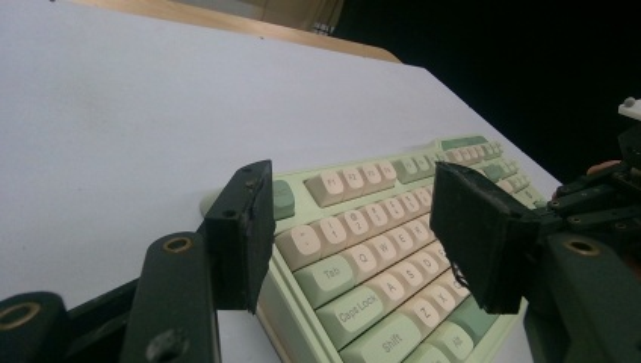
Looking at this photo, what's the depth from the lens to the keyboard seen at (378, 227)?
188 millimetres.

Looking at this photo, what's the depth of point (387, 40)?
1388 millimetres.

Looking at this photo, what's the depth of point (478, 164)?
337 millimetres.

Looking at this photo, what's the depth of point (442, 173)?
99 millimetres.

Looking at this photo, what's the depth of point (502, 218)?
70 millimetres.

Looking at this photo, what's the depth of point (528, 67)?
896 millimetres.

